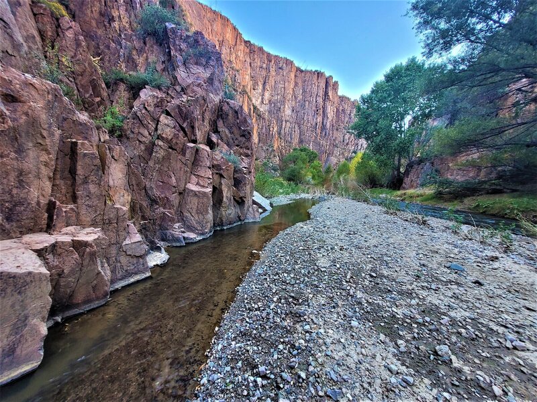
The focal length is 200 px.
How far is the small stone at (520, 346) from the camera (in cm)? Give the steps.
Endpoints: (511, 343), (527, 348)
Actual span: about 24.0 cm
Span in pixels = sqrt((527 - 511)^2 + (348 - 343)^2) = 17 px
Distance from the camera = focal length * actual span / span in pixels = 200 * 24.0 / 17 = 282.4 cm
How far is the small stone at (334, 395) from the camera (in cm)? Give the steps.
Endpoints: (326, 394), (343, 394)
Actual span: about 20.4 cm
Span in pixels = 343 - 326 = 17 px
Distance from the camera = focal length * actual span / span in pixels = 200 * 20.4 / 17 = 240.0 cm
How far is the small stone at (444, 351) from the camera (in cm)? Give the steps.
Endpoints: (435, 351), (450, 351)
Actual span: about 22.1 cm
Span in pixels = 450 - 435 = 15 px
Distance from the camera = focal length * actual span / span in pixels = 200 * 22.1 / 15 = 294.7 cm
